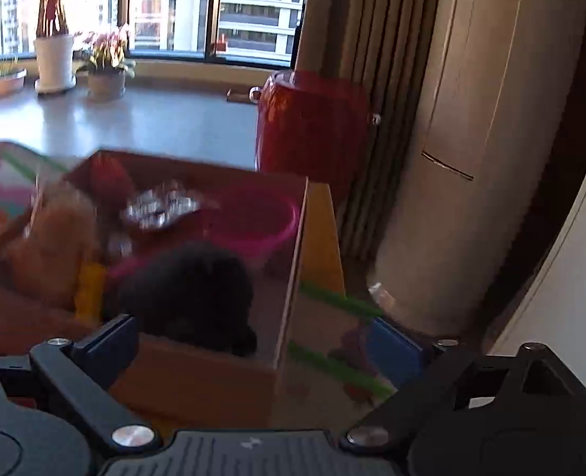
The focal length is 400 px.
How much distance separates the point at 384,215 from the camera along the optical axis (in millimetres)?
1081

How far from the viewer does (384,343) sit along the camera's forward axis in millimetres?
118

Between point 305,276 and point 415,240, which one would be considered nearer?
point 305,276

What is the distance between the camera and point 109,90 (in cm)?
227.2

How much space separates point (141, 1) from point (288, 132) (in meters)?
2.38

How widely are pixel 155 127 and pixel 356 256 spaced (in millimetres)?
1377

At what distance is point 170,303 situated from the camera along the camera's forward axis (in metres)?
0.20

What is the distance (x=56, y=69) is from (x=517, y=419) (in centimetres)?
294.5

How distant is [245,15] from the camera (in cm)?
248.2

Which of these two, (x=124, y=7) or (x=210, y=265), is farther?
(x=124, y=7)

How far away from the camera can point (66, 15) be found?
2.14 meters

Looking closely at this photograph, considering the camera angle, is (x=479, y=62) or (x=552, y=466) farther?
(x=479, y=62)

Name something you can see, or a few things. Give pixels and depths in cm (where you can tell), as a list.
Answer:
- black plush toy (192, 291): 20.5 cm
- wrapped bread bun (53, 249): 21.4 cm
- shiny crumpled packet (160, 206)
- yellow block (91, 286): 21.8 cm
- pink round toy (257, 222)
- red drum-shaped stool (312, 121): 81.7 cm

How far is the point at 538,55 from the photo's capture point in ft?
1.98

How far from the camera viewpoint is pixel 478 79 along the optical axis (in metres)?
0.68

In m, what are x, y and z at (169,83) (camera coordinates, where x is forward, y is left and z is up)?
(2.587, 0.865, 1.106)

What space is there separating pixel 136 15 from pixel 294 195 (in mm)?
2886

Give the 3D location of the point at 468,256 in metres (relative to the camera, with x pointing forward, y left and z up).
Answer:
(0.876, -0.414, -0.046)
